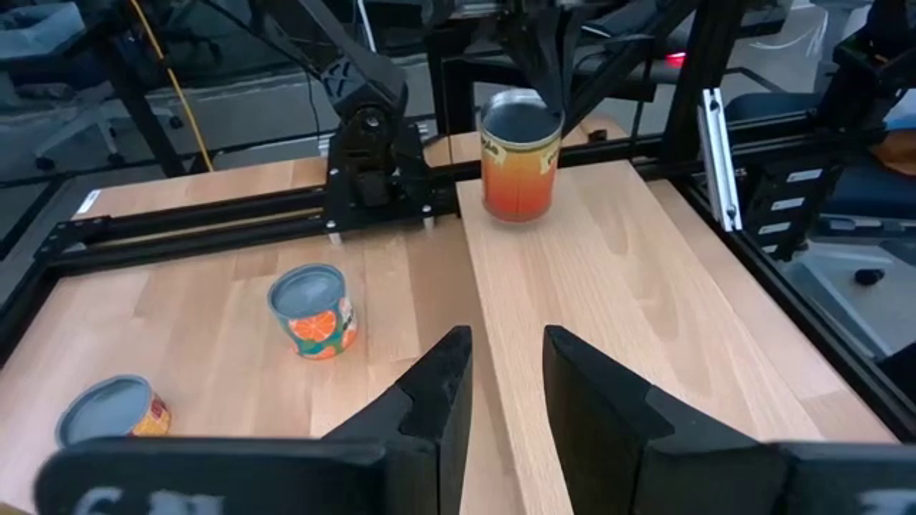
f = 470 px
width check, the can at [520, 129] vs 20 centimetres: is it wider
nope
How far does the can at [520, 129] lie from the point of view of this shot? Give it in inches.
14 inches
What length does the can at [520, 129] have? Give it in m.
0.11 metres
